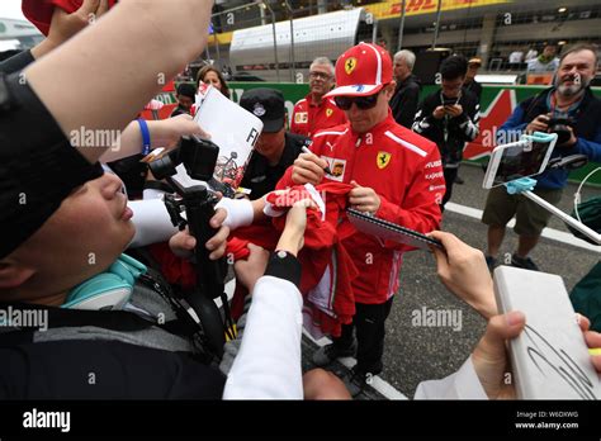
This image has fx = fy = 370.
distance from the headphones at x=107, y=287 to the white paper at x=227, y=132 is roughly 46.4cm
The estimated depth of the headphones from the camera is 54.8cm.
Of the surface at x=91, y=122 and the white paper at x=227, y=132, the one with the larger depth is the white paper at x=227, y=132.
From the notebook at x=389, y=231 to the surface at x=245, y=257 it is 30.1cm.
